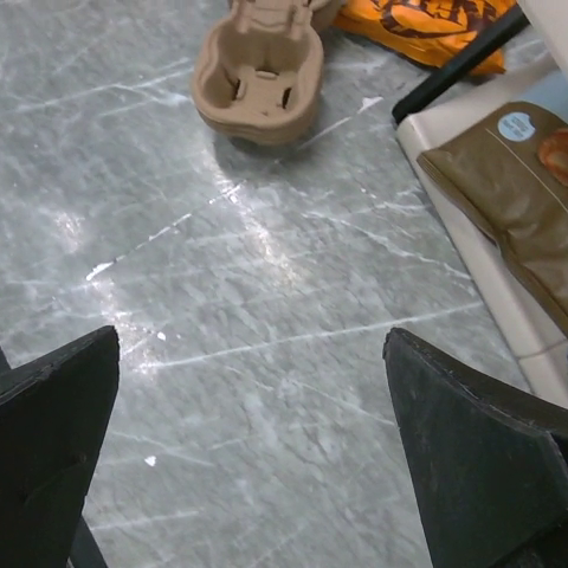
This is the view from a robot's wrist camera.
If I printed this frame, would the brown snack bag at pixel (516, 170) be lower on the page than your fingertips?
no
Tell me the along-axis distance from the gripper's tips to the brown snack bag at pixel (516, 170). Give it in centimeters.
21.6
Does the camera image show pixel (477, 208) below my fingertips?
no
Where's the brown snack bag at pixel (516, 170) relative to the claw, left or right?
right
